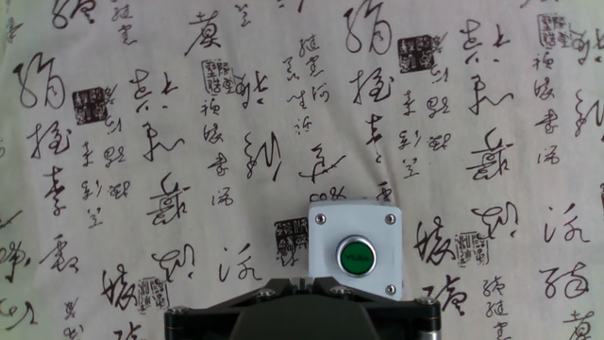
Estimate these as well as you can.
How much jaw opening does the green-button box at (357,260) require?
1.0 inches.
